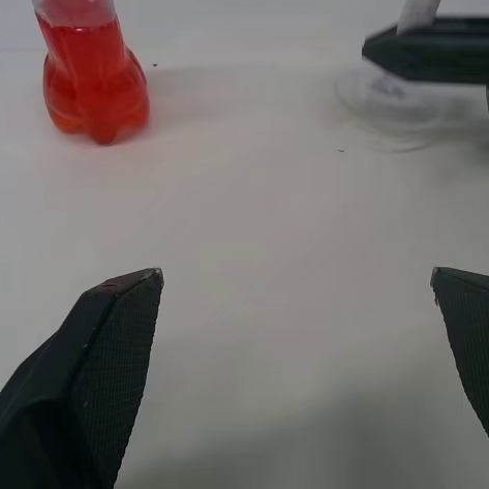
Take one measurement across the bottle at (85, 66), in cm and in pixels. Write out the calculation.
True span ≈ 4.9 cm
Endpoints: (43, 72), (136, 61)
Apparent span = √((136 - 43)² + (72 - 61)²) = 94 px
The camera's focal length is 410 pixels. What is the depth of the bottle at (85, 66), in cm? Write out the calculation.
Depth = focal length · true span / apparent span = 410 · 4.9 / 94 = 21.4 cm
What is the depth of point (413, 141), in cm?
26.4
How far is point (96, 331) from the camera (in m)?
0.067
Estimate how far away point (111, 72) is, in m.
0.211
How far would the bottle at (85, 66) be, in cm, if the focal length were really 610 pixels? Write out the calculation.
Depth = focal length · true span / apparent span = 610 · 4.9 / 94 = 31.8 cm
